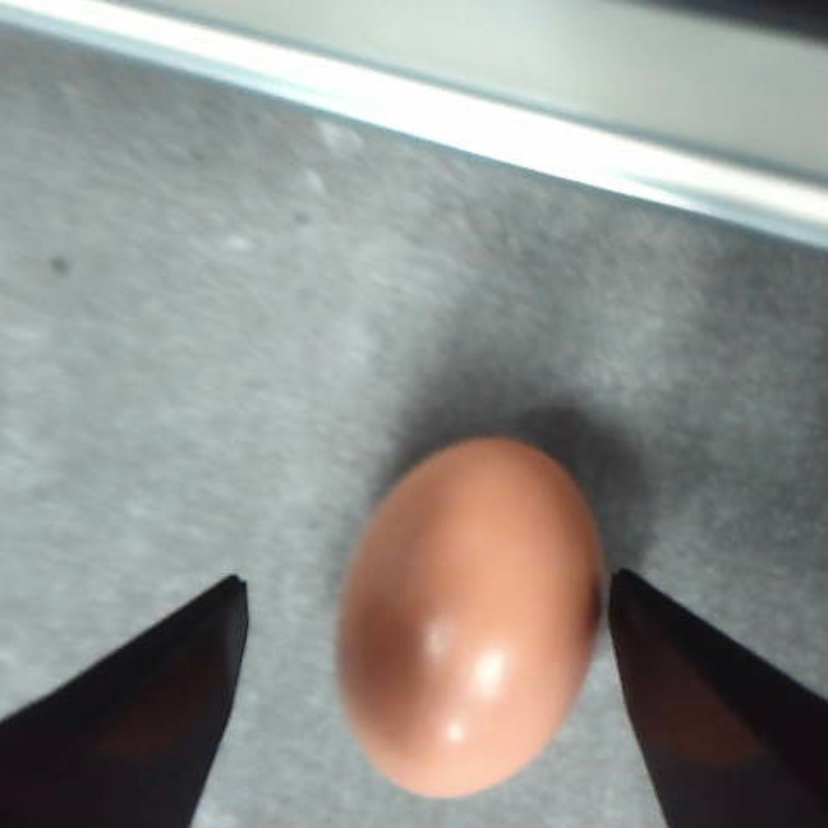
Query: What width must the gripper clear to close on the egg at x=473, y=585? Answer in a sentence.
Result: The real-world width of the egg at x=473, y=585 is close to 4.1 centimeters.
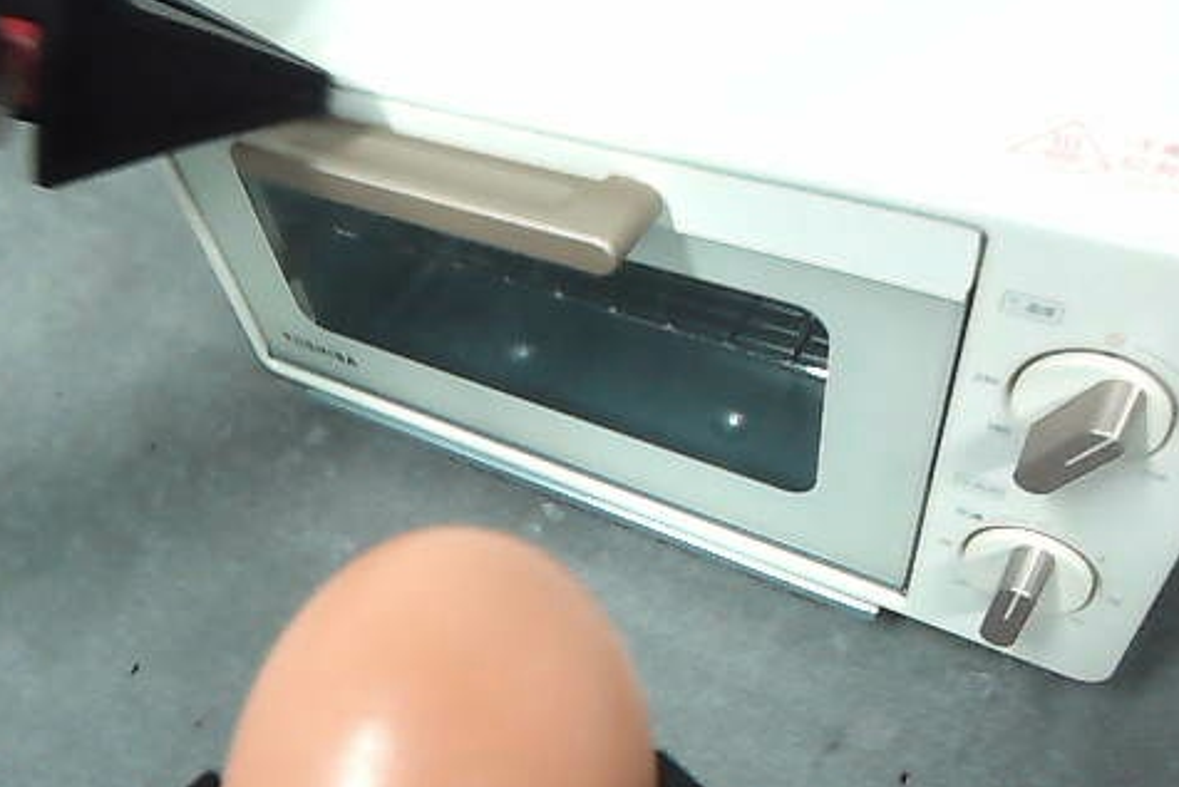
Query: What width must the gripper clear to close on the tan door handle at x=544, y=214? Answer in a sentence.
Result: The real-world width of the tan door handle at x=544, y=214 is close to 2.5 centimeters.
